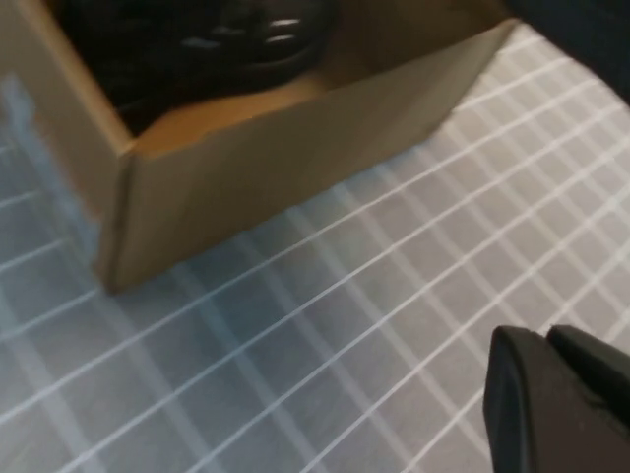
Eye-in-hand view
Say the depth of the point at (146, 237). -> approximately 31.4 cm
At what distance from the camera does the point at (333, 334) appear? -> approximately 39.5 cm
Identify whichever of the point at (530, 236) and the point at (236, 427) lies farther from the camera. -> the point at (530, 236)
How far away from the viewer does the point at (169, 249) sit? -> approximately 35.0 cm
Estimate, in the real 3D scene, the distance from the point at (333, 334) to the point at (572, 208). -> approximately 28.4 cm
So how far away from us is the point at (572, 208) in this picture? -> approximately 54.6 cm
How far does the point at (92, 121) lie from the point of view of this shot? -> approximately 25.3 cm
